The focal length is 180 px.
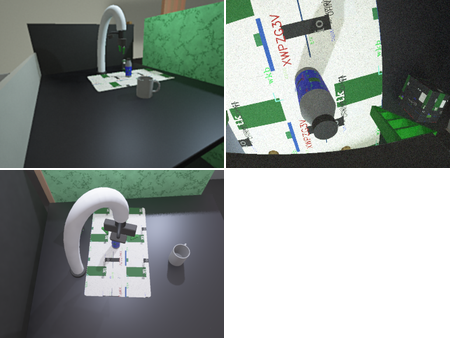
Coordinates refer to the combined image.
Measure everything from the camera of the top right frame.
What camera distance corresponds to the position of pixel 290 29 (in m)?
0.280

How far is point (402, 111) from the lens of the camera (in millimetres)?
458

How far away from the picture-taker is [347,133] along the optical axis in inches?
16.82

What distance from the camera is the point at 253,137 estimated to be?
35.5 centimetres

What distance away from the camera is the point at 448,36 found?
1.333ft

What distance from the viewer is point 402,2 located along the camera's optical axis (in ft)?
1.064

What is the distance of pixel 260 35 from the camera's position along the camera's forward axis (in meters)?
0.268

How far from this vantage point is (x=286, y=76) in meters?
0.315

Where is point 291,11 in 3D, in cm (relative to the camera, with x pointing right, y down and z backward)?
(-7.4, -12.1, -26.8)

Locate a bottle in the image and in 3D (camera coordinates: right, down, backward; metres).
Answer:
[316,103], at (-0.027, 0.025, -0.222)

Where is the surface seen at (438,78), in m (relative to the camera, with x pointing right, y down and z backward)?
(0.290, -0.009, -0.454)

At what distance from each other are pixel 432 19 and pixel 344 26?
23.1cm

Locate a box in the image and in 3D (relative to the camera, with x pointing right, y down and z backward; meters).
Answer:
[422, 99], at (0.185, 0.035, -0.355)
